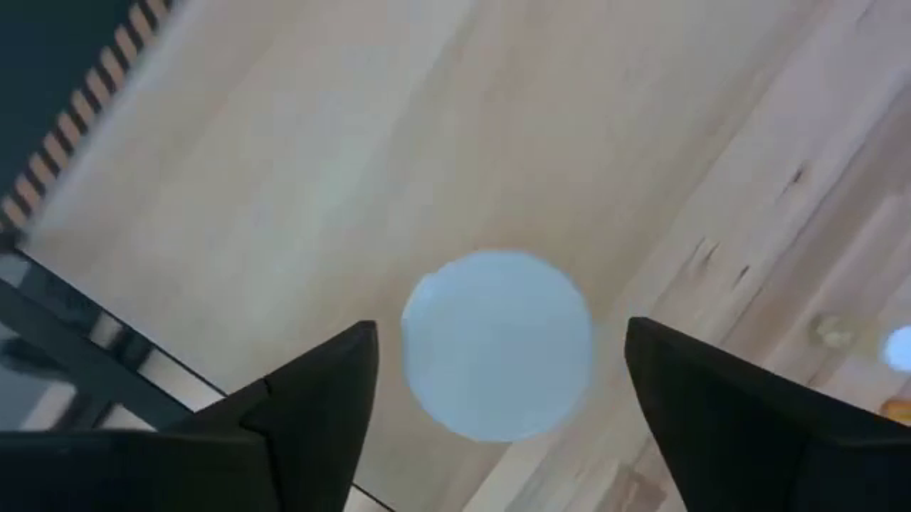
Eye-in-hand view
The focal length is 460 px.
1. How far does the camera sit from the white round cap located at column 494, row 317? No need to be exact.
11 centimeters
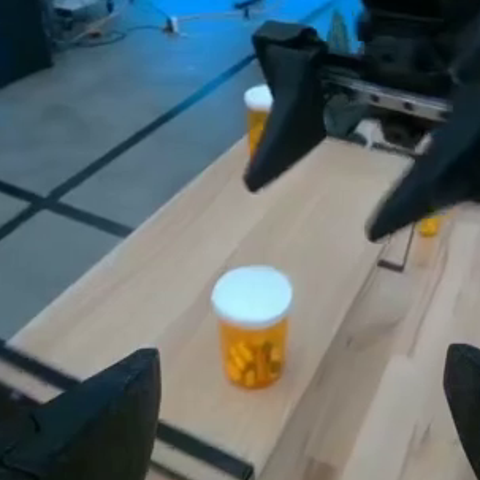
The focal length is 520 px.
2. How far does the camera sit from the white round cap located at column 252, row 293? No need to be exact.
29 centimeters
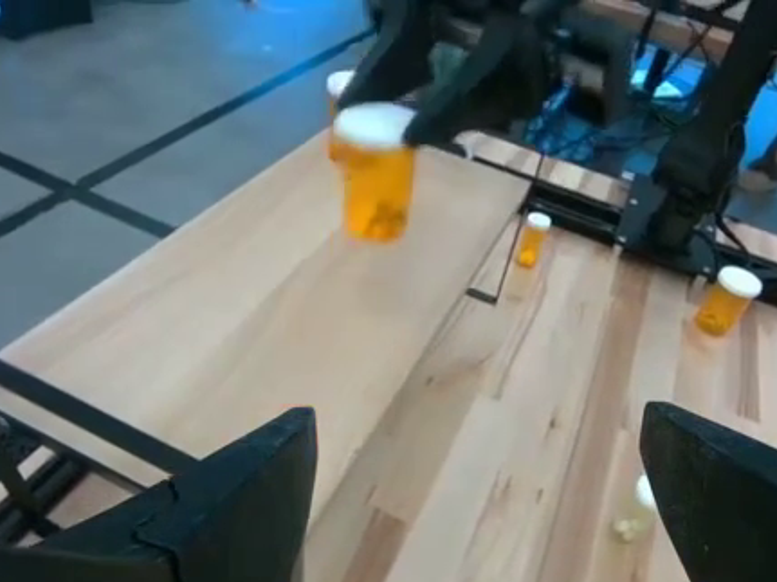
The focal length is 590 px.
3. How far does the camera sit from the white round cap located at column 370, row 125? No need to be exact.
30 centimeters
